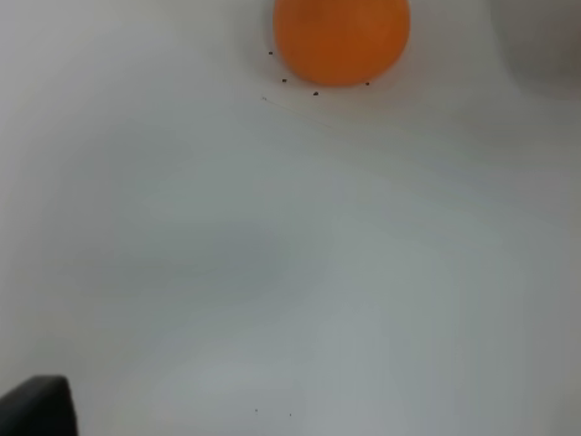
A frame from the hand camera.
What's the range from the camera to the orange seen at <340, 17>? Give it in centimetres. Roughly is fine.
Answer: Close to 44 centimetres.
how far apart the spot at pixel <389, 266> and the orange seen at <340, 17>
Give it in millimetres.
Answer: Close to 147 millimetres.
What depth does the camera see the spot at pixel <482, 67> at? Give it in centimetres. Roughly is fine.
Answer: The depth is 48 centimetres.
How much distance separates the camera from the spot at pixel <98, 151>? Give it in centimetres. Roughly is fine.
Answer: Approximately 47 centimetres.
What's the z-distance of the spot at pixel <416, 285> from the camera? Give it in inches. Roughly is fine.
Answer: I'd say 16 inches.
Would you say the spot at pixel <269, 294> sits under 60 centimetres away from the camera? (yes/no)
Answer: Yes
